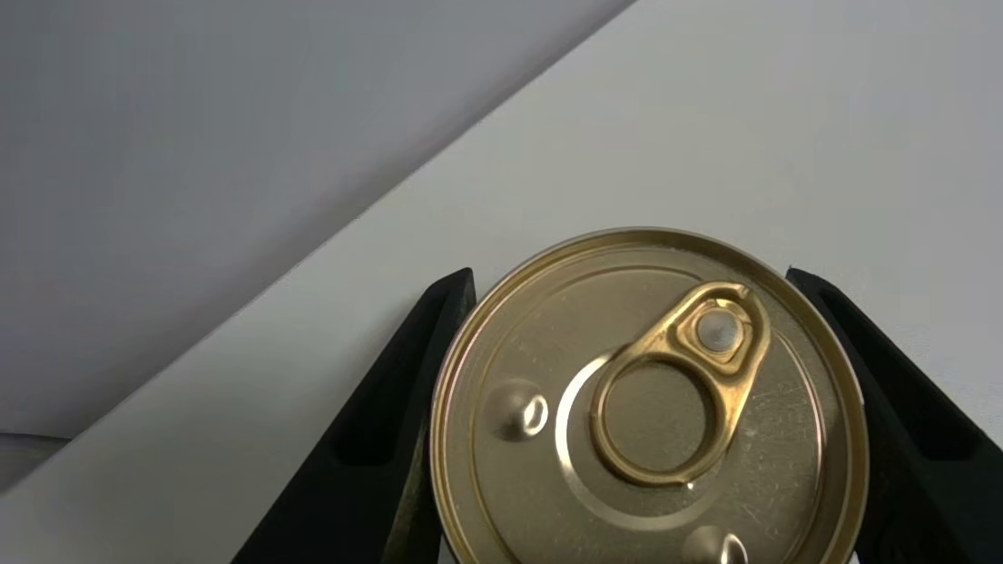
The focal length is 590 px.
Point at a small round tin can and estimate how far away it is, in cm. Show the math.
Pixel: (650, 426)
Endpoints: (428, 426), (865, 420)
Size in the image = √((865 − 428)² + (426 − 420)²) = 437 px
True size ≈ 6.5 cm
Distance = focal length × true size ÷ size in the image = 590 × 6.5 ÷ 437 = 8.8 cm
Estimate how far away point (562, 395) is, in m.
0.091
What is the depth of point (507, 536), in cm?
8.4
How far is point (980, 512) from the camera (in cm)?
7.1
